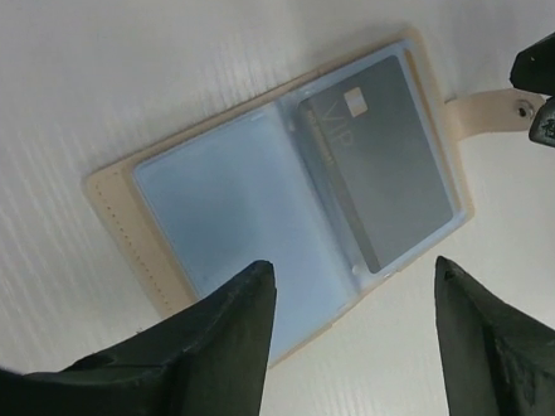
The grey credit card sits 3 inches from the gripper's fingertips.
